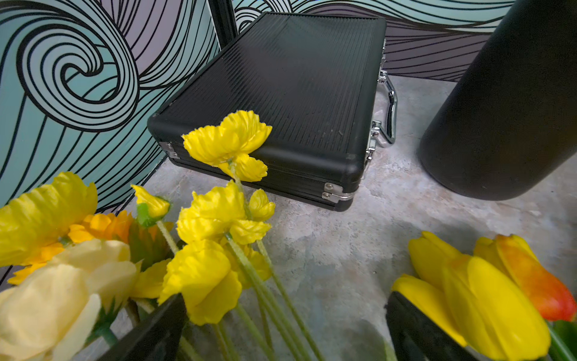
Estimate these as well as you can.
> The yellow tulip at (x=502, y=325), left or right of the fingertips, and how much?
right: 0.107 meters
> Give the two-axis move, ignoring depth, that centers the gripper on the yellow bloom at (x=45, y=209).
left: 0.135 meters, up: 0.025 meters
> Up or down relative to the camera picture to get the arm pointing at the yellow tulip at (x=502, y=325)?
down
